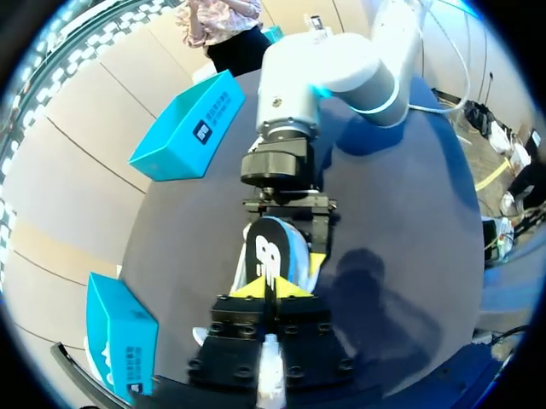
(1) Please identify which of the surface at (x=243, y=145) and the surface at (x=355, y=77) is nearest the camera.
Solution: It's the surface at (x=355, y=77).
(2) Depth estimate for the surface at (x=218, y=329), please.
Solution: Around 6.7 cm.
(3) Give the depth of the surface at (x=305, y=183) relative to the camera.
Solution: 20.9 cm.
(4) Judge whether the surface at (x=354, y=142) lies more than 60 cm away from the camera.
Solution: No
(5) Estimate the distance between the camera and the surface at (x=167, y=98).
Solution: Looks like 158.1 cm.
(6) Along the viewing direction, how far away is the surface at (x=314, y=262)?
Solution: It's roughly 21.3 cm from the lens.
(7) distance the surface at (x=355, y=77) and the surface at (x=314, y=262)
Solution: Somewhere around 23.5 cm.
